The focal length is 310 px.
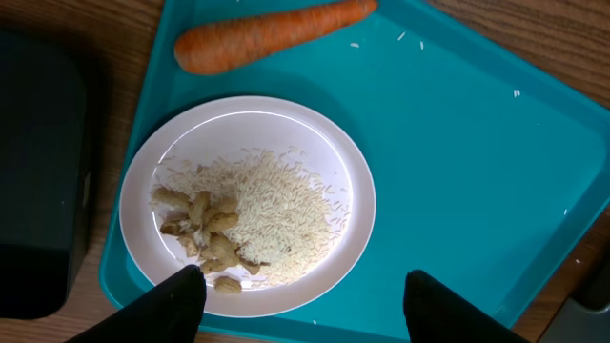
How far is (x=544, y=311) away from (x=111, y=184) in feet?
1.572

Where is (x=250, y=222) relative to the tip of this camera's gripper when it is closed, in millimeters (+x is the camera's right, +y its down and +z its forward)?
(-40, 3, 135)

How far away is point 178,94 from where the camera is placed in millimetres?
203

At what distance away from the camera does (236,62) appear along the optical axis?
0.589 feet

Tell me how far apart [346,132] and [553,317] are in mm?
371

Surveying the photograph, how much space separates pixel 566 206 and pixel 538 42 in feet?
0.559

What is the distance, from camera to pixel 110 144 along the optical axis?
21.4cm

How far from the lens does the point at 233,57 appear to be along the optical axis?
0.176m

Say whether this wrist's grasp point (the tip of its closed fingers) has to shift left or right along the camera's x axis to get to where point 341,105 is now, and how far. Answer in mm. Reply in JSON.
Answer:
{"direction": "right", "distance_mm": 28}

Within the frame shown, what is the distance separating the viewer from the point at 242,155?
0.729 ft

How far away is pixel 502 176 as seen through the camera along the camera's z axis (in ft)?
0.915

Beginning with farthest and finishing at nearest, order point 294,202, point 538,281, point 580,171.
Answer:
1. point 538,281
2. point 580,171
3. point 294,202

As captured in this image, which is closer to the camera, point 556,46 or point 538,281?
point 556,46

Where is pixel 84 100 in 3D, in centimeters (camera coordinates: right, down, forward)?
(-14.2, -4.6, 19.7)

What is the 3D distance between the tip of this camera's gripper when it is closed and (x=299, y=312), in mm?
226

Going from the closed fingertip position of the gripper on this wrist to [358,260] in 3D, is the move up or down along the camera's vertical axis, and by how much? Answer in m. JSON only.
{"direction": "down", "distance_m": 0.048}

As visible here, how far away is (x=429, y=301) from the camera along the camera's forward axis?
0.078 metres

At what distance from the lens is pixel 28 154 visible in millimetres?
205

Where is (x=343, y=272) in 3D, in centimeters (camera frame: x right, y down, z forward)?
(3.2, 8.5, 26.3)

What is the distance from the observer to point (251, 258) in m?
0.238

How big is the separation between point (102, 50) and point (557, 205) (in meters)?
0.407

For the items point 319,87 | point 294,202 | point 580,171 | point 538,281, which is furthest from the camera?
point 538,281

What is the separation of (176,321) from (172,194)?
16.5 cm

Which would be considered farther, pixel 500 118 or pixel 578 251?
pixel 578 251

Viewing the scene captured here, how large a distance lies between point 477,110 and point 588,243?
0.752 ft

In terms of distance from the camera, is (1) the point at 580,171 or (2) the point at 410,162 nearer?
(2) the point at 410,162

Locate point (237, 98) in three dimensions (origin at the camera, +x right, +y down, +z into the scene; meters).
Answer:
(-0.043, -0.047, 0.197)
